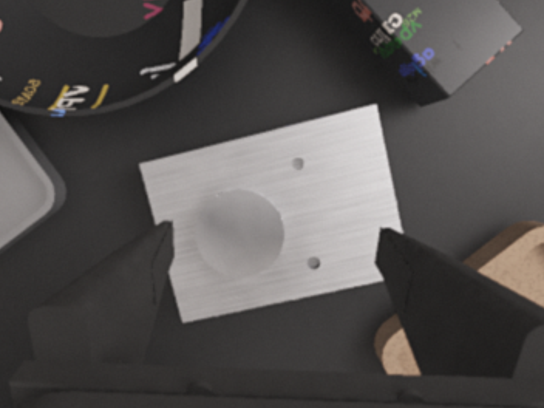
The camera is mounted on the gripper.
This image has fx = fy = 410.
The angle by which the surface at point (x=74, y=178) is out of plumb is 90°.
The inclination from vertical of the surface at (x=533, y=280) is 90°.
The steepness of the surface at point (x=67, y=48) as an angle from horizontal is 38°.
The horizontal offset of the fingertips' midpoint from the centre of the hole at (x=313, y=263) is 1 inch.
